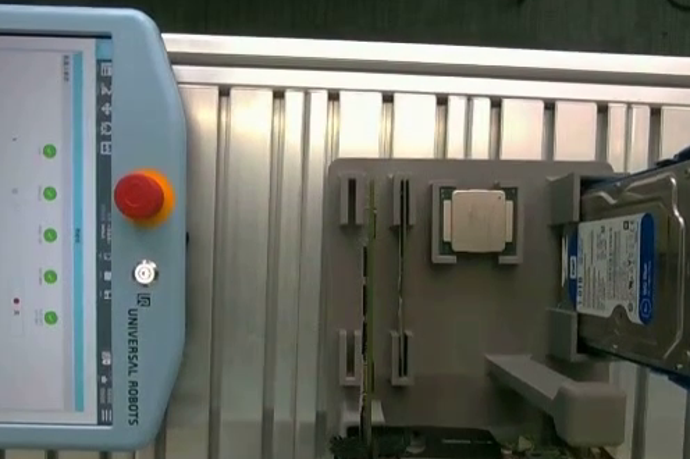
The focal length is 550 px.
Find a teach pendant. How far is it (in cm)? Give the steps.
Position in the image: (27, 221)
Opposite edges: (43, 7), (43, 448)
Apparent size = 448 - 7 = 441 px
Physical size ≈ 29.3 cm
Distance from the camera = focal length × physical size / apparent size = 550 × 29.3 / 441 = 36.5 cm
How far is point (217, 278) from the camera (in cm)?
40.2
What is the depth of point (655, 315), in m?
0.277
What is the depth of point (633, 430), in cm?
41.1
